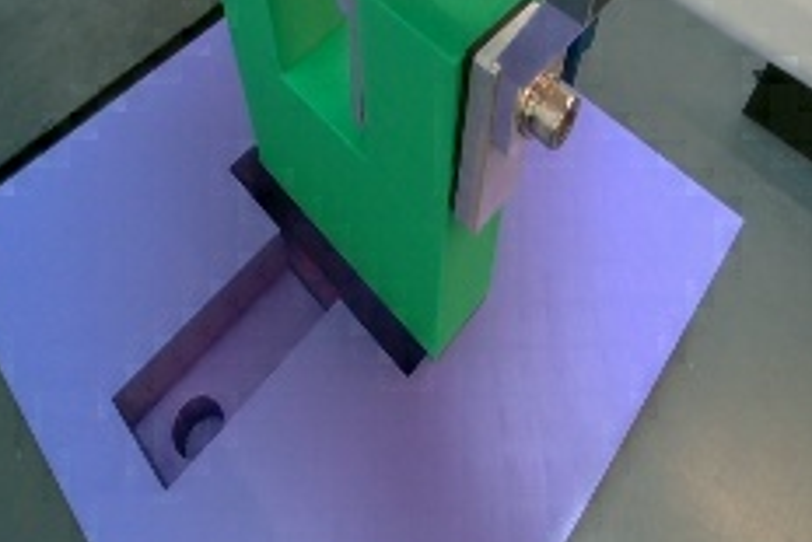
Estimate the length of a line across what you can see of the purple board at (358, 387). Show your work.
True size: about 24.1 cm
Endpoints: (4, 188), (580, 512)
Size in pixels = sqrt((580 - 4)^2 + (512 - 188)^2) = 661 px
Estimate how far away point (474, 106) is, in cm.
11.9
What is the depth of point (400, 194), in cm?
15.4
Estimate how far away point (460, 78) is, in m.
0.12
